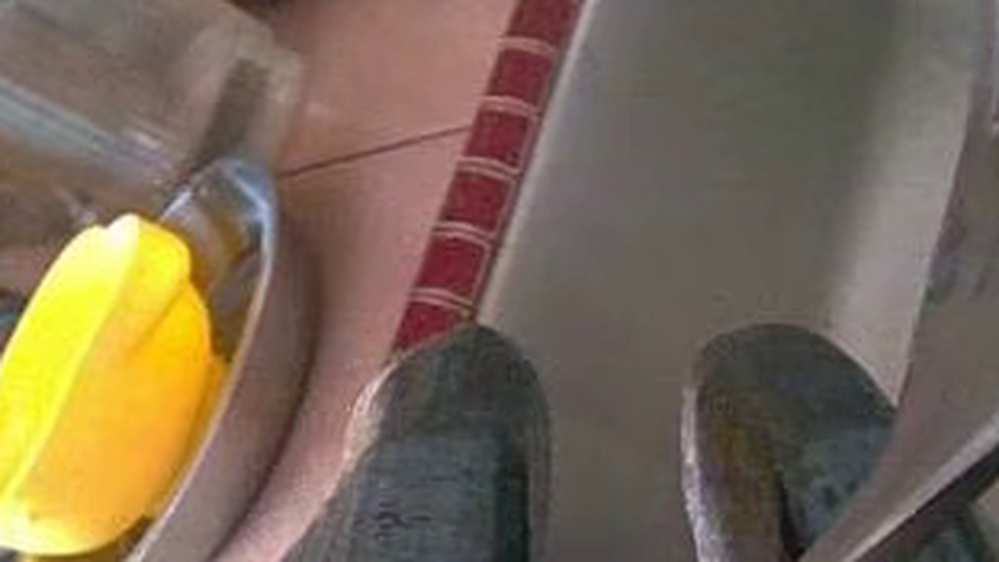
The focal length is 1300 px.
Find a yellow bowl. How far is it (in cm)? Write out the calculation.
Pixel: (78, 438)
Edge pixels: (22, 550), (180, 241)
Size in pixels = √((180 - 22)² + (550 - 241)²) = 347 px
Real size ≈ 10.5 cm
Distance = focal length × real size / size in pixels = 1300 × 10.5 / 347 = 39.3 cm
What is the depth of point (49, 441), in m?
0.368
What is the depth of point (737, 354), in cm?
9.3
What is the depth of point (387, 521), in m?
0.069
